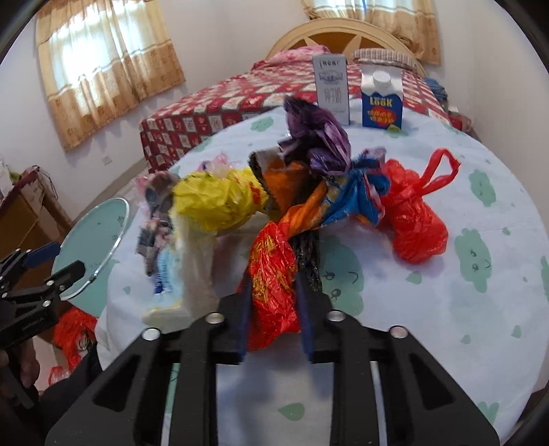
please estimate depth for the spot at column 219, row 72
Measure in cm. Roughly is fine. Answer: about 226 centimeters
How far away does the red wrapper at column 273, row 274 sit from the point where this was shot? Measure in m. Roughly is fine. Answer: about 0.11 meters
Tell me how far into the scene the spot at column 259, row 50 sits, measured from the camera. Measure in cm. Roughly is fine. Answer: about 211 centimeters
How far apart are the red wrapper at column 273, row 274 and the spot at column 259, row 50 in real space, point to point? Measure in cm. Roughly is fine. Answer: about 309 centimeters
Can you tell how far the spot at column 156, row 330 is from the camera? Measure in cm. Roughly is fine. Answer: about 6 centimeters
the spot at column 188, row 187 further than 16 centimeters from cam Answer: no
